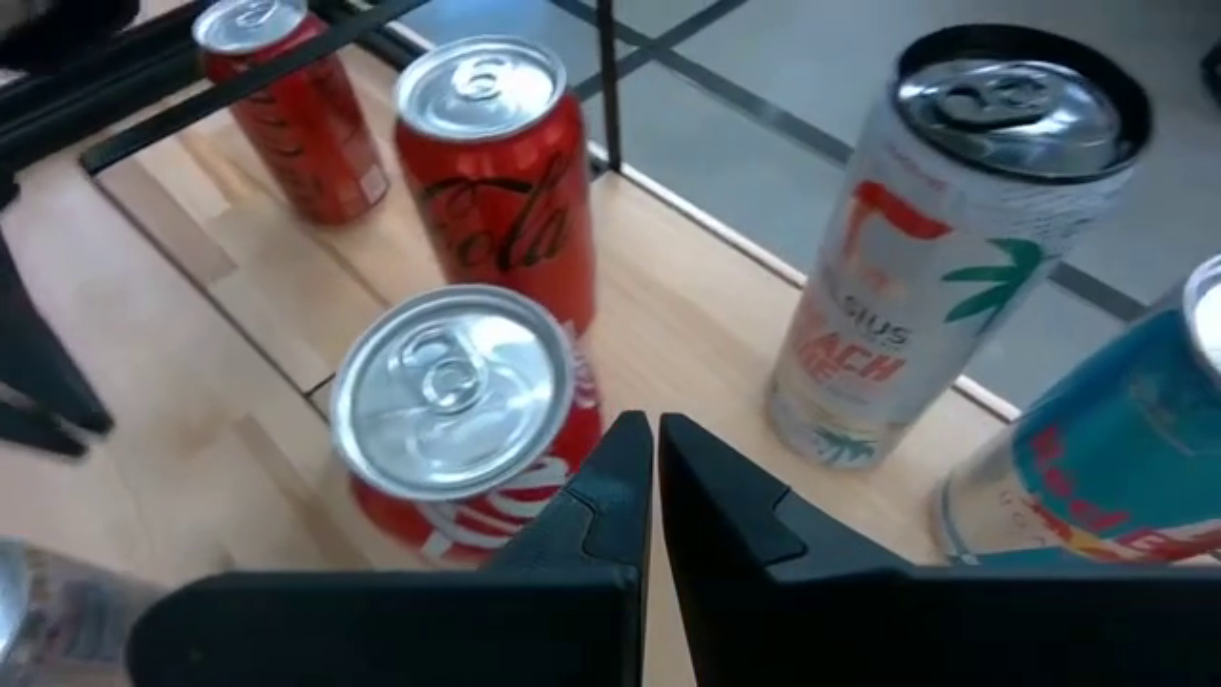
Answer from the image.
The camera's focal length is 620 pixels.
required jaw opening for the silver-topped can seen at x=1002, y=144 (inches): 2.0
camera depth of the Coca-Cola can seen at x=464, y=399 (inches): 5.4
